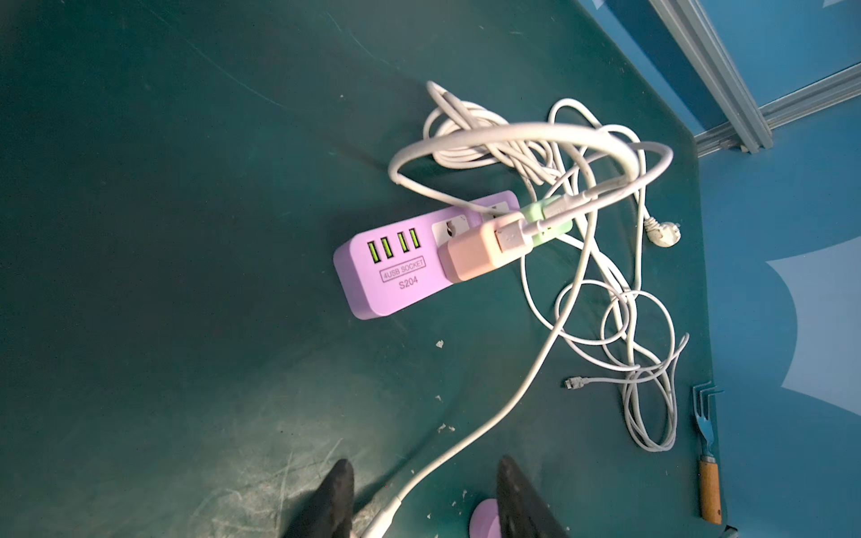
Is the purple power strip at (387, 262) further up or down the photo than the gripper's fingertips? Up
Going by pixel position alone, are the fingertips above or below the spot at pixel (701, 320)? Below
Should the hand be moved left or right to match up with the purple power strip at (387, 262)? Left
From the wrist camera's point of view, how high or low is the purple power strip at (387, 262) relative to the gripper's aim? Up: 0.8 inches
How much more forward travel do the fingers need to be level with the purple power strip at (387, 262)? About 4.2 inches
